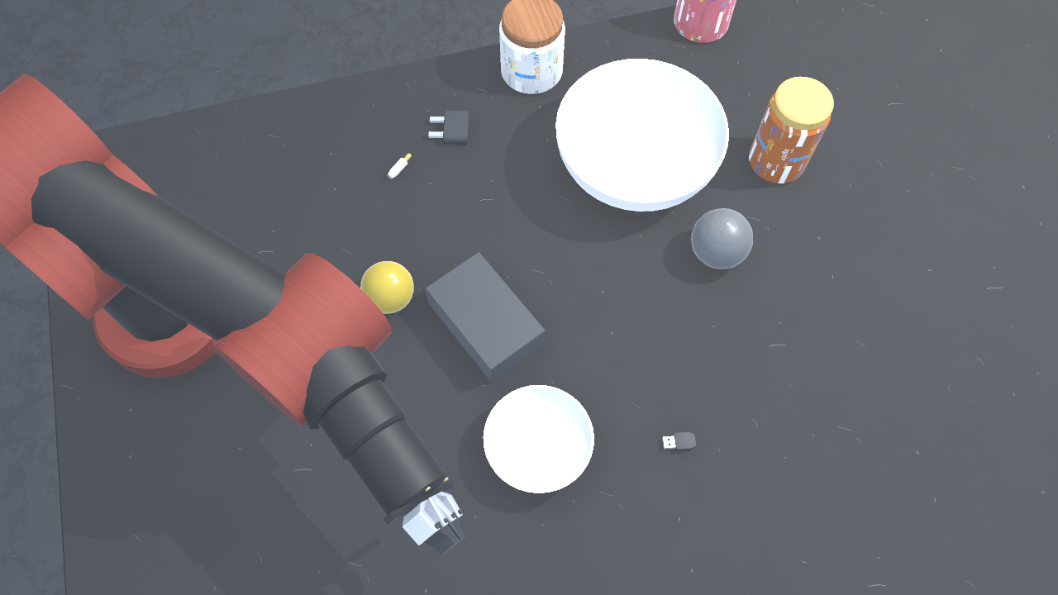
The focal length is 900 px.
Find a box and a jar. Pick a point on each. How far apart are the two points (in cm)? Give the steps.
Box: at (485, 316), depth ~ 94.4 cm
Jar: at (791, 129), depth ~ 96.4 cm
Difference across the image ~ 38.3 cm
Depth difference = 96.4 - 94.4 = 2.0 cm
Distance = sqrt(difference across the image**2 + depth difference**2) = sqrt(38.3**2 + 2.0**2) = 38.4 cm
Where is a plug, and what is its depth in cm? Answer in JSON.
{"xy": [398, 166], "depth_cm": 105.6}
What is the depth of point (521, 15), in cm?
103.6
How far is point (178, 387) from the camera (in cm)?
95.4
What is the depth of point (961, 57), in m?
1.136
